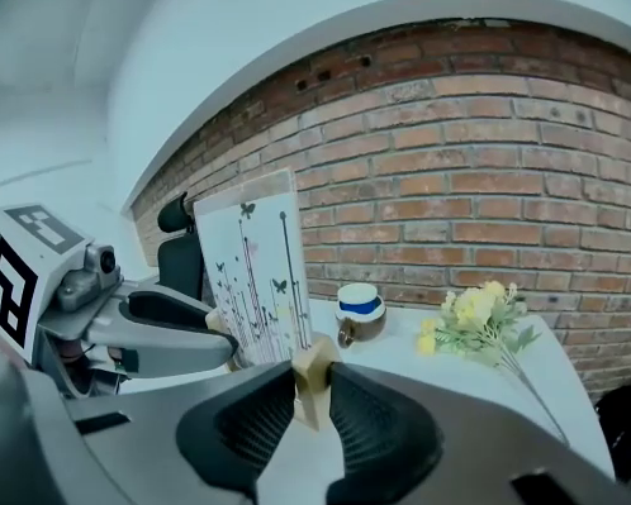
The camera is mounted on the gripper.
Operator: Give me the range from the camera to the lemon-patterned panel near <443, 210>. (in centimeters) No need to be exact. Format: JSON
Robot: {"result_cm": null}
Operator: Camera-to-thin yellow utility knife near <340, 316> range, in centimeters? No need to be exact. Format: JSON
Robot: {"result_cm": null}
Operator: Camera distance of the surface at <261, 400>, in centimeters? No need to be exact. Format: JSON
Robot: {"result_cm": 7}
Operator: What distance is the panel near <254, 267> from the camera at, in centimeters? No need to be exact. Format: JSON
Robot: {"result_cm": 10}
